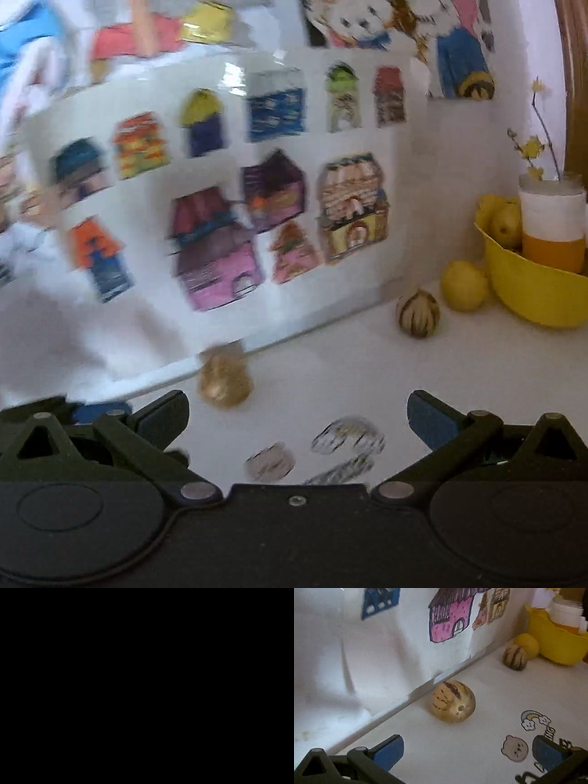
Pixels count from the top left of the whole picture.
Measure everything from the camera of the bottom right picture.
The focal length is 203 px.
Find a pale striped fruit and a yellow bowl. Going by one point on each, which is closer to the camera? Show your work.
Pale striped fruit: pixel (452, 702), depth: about 21.2 cm
Yellow bowl: pixel (561, 643), depth: about 41.6 cm
Comparison: 21.2 < 41.6
Answer: pale striped fruit
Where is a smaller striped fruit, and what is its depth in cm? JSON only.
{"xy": [515, 657], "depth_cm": 37.5}
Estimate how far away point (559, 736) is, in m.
0.26
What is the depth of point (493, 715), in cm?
26.6
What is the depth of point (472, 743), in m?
0.22
